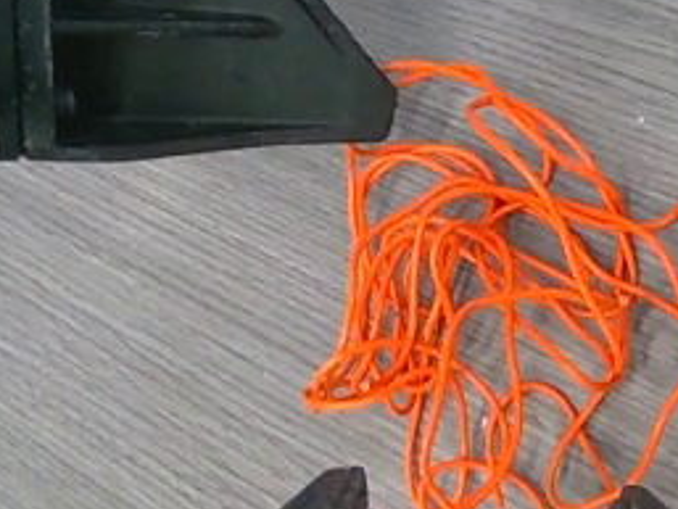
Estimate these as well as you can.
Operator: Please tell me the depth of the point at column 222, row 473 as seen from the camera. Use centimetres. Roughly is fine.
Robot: Roughly 28 cm
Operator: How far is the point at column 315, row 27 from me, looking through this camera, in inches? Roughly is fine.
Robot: Roughly 9 in
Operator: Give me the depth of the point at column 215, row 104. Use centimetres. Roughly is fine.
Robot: Roughly 21 cm
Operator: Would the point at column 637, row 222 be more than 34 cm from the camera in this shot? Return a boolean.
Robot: False
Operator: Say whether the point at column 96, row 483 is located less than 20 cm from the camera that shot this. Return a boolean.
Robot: False
